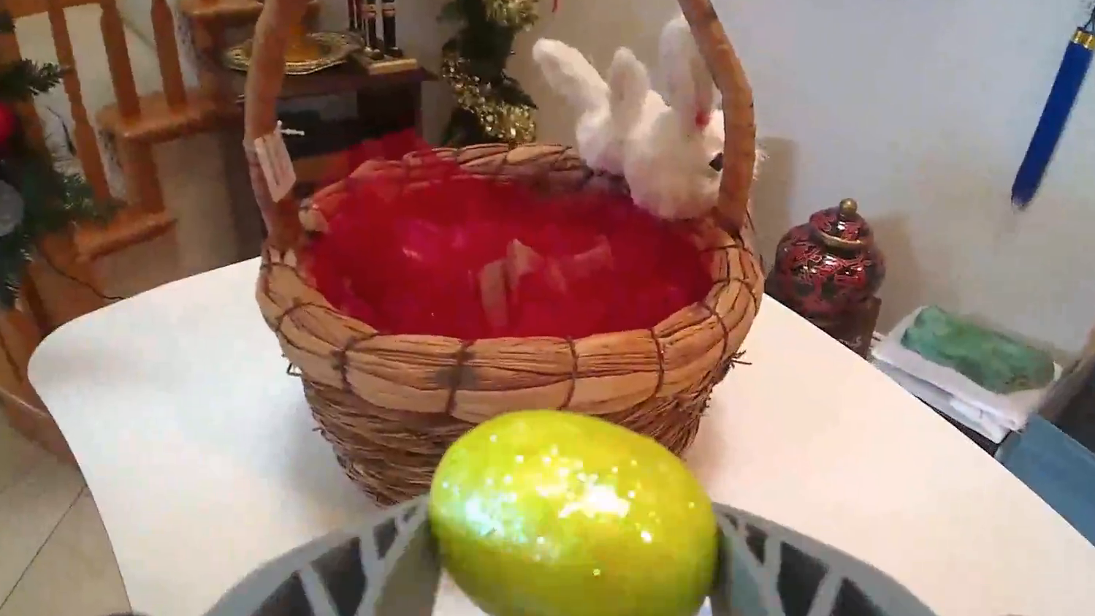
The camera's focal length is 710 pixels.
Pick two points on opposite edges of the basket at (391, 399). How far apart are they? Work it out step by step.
Real span ~ 22.7 cm
Edge pixels: (250, 178), (753, 139)
Span in pixels = sqrt((753 - 250)**2 + (178 - 139)**2) = 505 px
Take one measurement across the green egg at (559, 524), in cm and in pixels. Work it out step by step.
Real span ~ 4.4 cm
Edge pixels: (440, 465), (705, 598)
Span in pixels = sqrt((705 - 440)**2 + (598 - 465)**2) = 297 px
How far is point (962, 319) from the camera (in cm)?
134.8
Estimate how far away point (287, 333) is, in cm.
27.9
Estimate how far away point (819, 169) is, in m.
1.531
